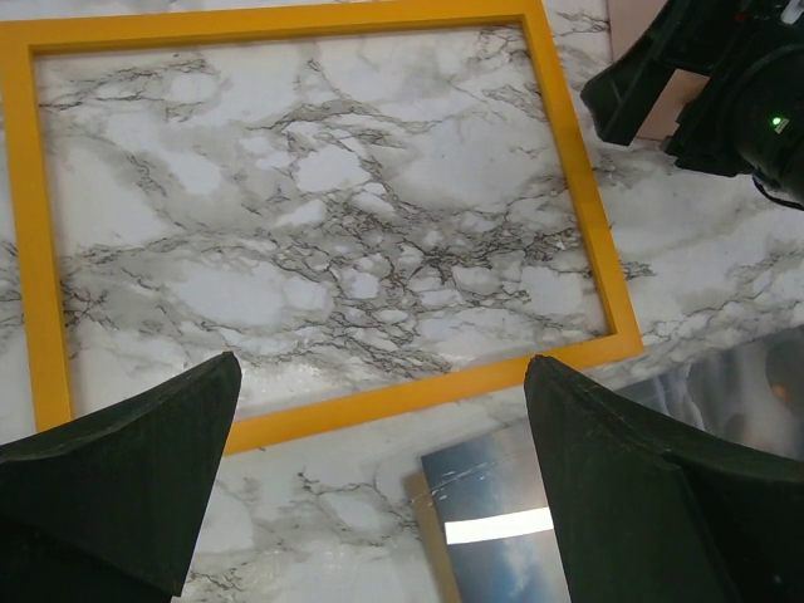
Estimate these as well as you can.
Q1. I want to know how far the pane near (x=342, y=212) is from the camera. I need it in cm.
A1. 39.0 cm.

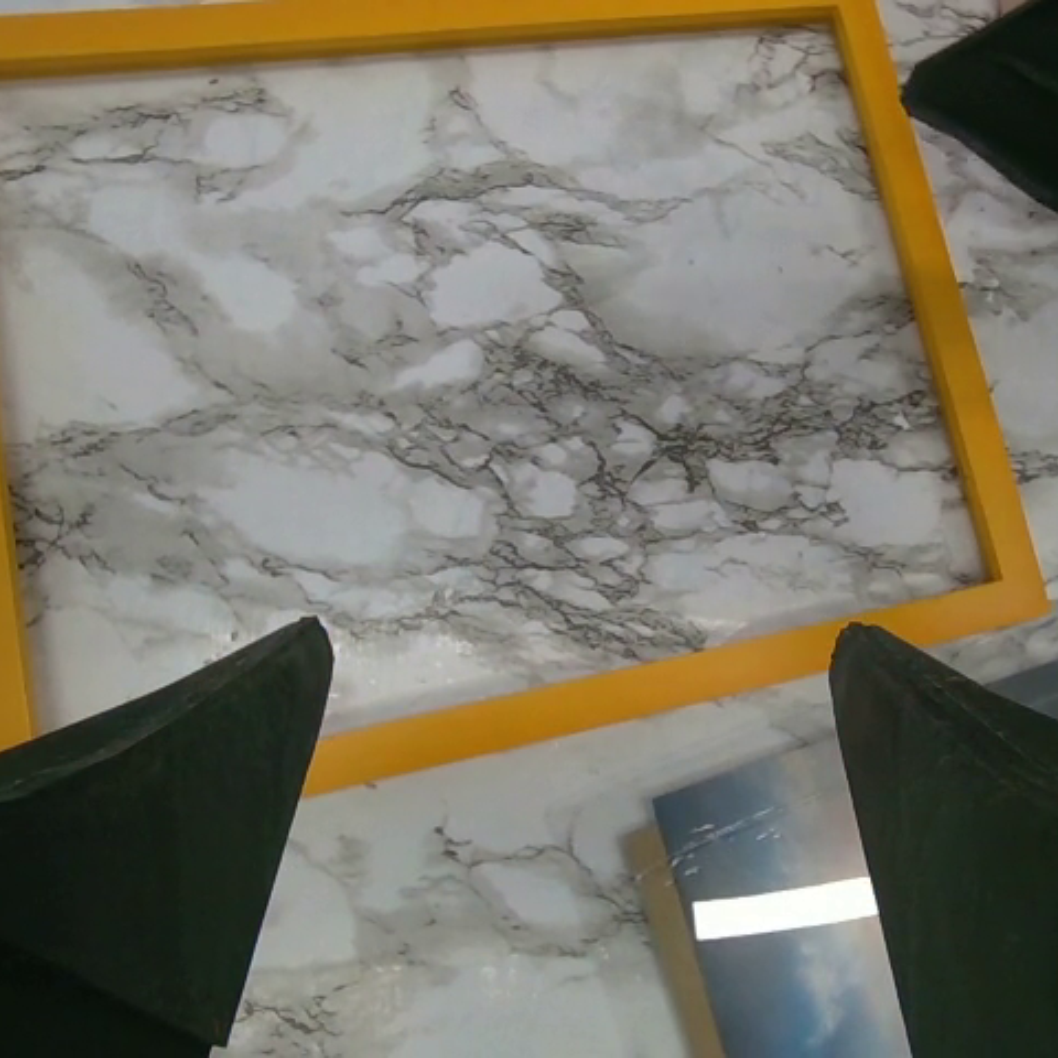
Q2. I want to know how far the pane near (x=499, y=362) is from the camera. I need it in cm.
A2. 38.2 cm.

